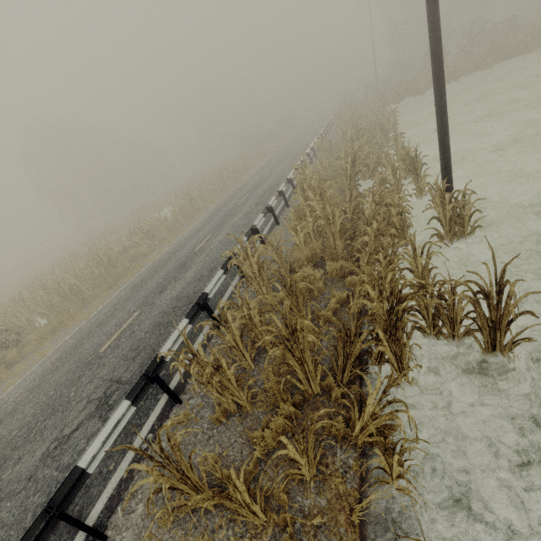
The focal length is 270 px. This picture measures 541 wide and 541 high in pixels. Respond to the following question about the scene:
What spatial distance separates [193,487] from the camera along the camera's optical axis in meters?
3.34

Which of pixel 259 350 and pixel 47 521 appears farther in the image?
pixel 259 350

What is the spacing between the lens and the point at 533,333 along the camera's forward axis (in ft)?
14.0

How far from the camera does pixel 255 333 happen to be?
520 centimetres

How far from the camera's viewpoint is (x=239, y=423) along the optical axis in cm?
439

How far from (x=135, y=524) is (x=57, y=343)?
31.9 feet

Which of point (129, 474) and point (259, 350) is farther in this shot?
point (259, 350)

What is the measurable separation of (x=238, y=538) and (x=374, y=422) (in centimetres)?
209

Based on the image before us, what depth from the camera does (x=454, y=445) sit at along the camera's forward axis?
3492 millimetres

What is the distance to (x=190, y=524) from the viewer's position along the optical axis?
138 inches

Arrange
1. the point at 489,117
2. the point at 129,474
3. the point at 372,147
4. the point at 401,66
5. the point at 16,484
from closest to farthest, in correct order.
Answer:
the point at 129,474, the point at 16,484, the point at 372,147, the point at 489,117, the point at 401,66

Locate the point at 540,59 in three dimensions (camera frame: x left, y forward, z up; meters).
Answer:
(-19.83, 19.86, 15.48)

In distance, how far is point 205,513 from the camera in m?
3.54

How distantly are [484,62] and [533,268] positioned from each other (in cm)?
2884

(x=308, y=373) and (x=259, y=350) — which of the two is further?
(x=259, y=350)

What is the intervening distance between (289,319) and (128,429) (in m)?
4.05

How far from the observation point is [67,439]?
5.44 m

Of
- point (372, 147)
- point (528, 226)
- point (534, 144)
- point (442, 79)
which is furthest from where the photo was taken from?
point (372, 147)

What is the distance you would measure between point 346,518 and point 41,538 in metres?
3.80
